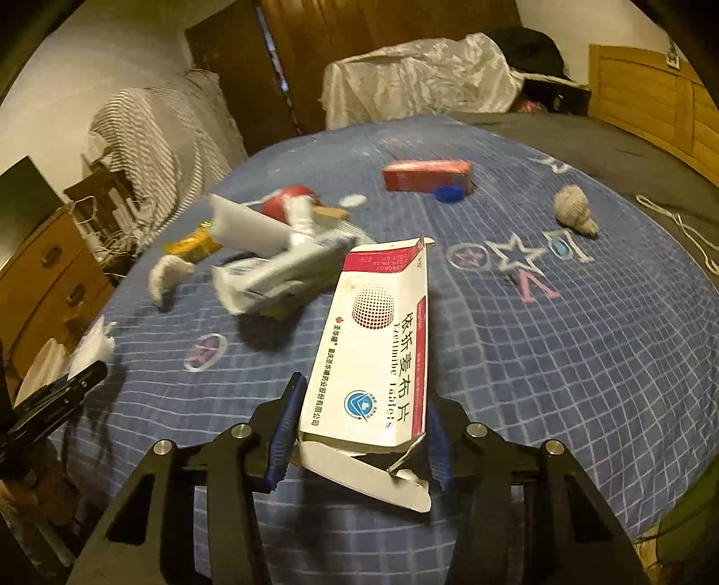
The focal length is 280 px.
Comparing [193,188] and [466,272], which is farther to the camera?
[193,188]

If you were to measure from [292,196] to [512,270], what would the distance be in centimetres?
23.0

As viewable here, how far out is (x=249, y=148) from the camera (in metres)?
2.112

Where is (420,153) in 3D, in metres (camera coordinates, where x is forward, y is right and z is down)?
(0.500, 0.130, -0.320)

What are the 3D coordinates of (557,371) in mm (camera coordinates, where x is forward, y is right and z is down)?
(121, 111, 36)

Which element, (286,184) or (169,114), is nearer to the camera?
(286,184)

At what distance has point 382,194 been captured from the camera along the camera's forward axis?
1.189 feet

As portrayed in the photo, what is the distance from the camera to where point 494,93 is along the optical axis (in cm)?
101.6

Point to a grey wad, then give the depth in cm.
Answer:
(573, 209), 20.4 cm

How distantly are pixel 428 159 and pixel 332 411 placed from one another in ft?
1.634

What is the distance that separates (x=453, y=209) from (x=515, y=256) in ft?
0.355

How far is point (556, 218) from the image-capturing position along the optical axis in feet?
0.768

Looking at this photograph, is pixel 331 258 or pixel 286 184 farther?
pixel 286 184

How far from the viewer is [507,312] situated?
16.0 cm

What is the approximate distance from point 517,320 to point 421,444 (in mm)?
108

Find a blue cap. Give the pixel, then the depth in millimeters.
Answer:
(450, 195), 297 millimeters

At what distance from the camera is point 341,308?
0.136 metres

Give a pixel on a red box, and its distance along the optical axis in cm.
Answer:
(427, 176), 32.9 cm

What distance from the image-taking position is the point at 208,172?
136.1 centimetres

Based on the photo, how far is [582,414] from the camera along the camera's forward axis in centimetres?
9.8
